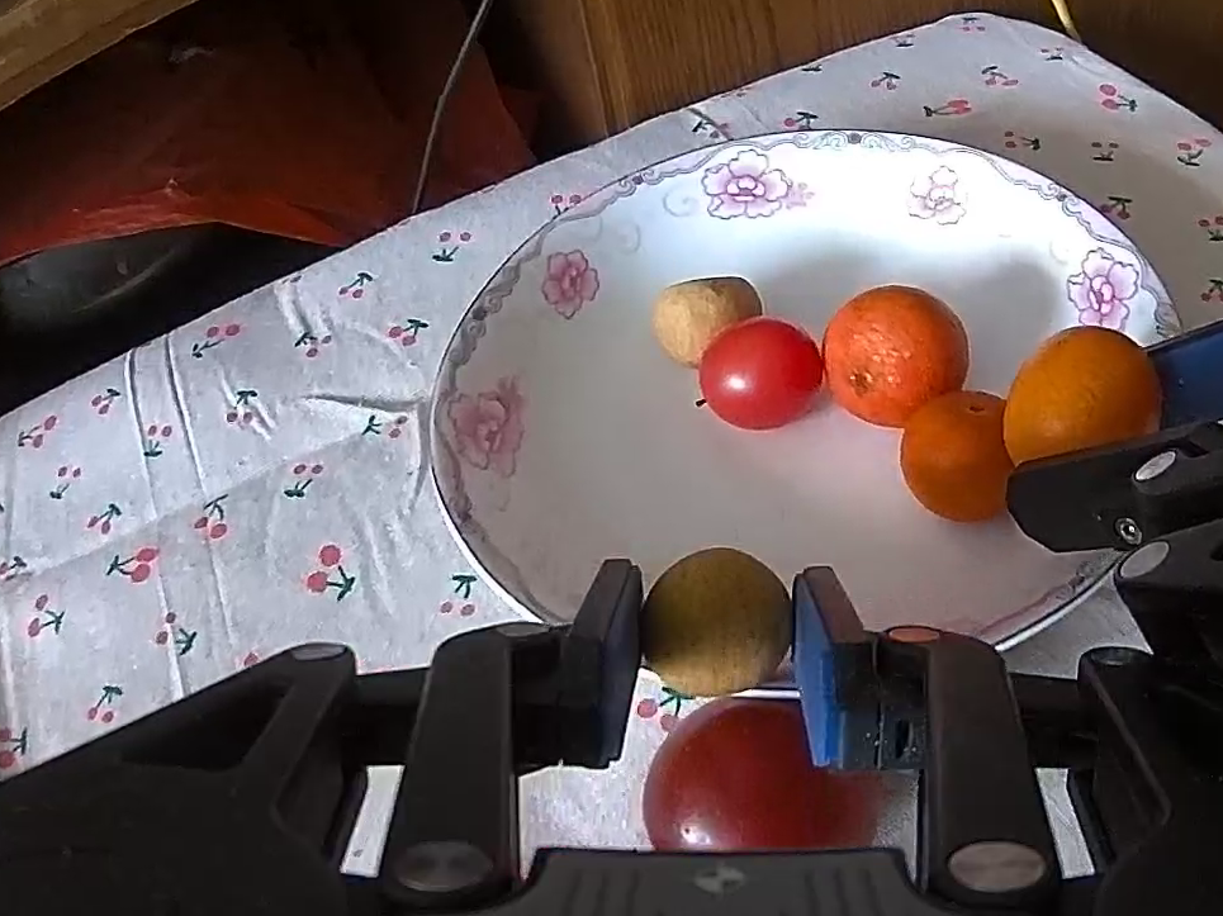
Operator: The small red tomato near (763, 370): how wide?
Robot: 29 millimeters
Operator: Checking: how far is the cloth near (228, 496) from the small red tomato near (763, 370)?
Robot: 162 millimeters
